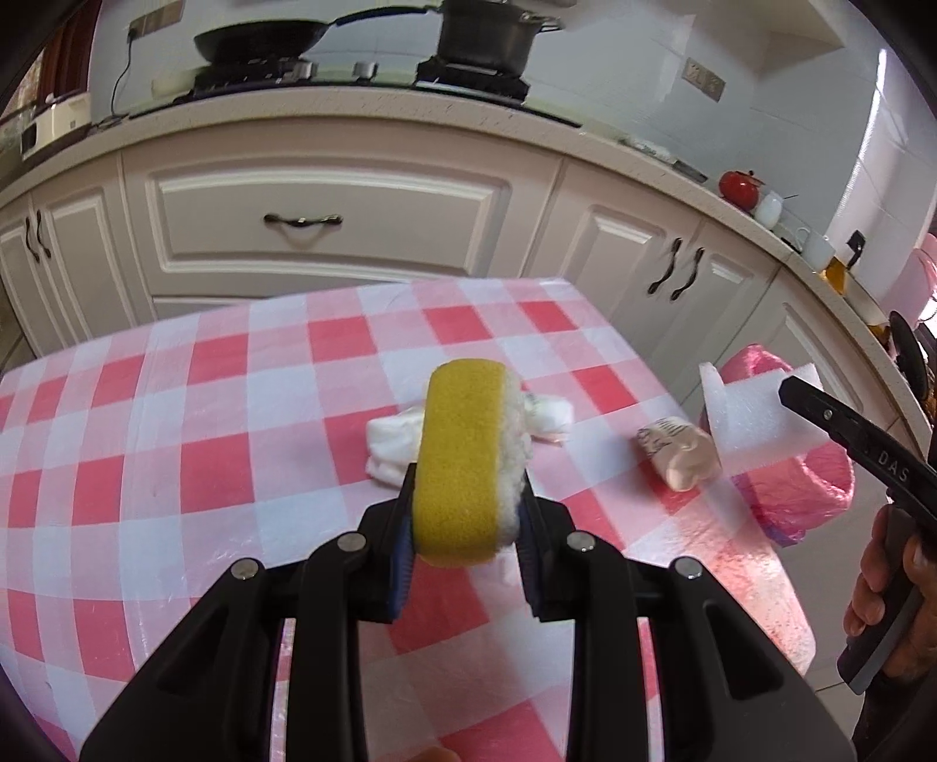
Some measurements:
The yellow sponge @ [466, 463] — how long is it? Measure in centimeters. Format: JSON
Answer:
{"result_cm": 6.5}
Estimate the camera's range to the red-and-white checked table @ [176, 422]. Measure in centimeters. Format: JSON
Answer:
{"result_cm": 20.8}
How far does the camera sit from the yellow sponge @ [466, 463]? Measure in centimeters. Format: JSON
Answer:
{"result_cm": 10.0}
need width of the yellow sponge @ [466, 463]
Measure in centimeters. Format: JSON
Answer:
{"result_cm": 3.3}
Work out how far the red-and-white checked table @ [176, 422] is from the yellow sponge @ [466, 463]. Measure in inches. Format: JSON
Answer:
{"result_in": 9.7}
